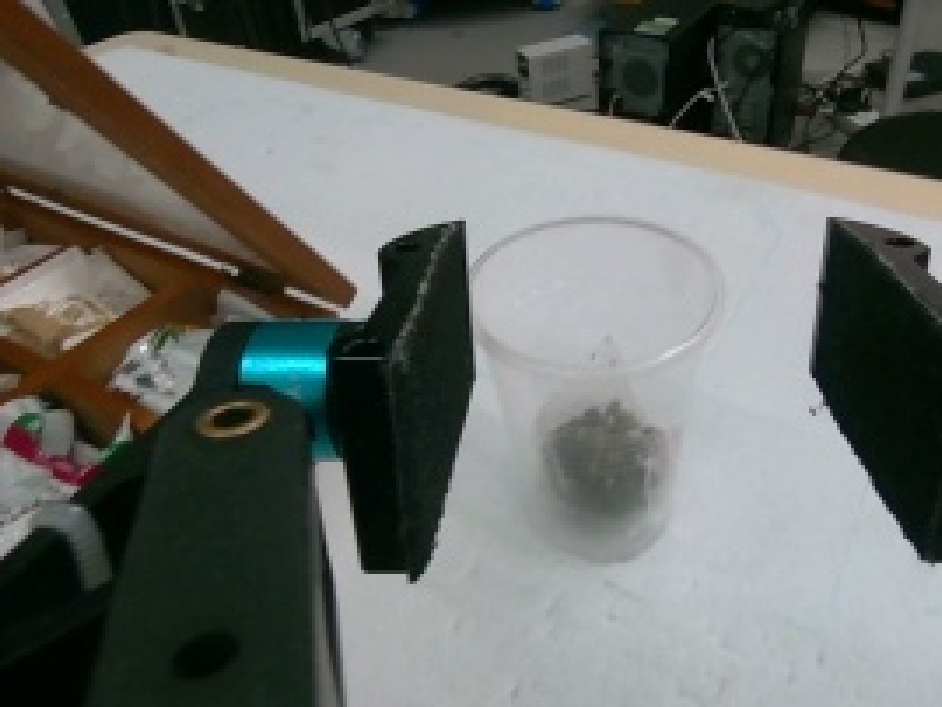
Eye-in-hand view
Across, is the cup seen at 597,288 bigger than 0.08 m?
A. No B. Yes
A
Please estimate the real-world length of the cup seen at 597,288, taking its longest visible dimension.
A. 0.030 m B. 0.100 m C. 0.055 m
B
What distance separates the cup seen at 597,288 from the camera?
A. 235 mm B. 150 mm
A
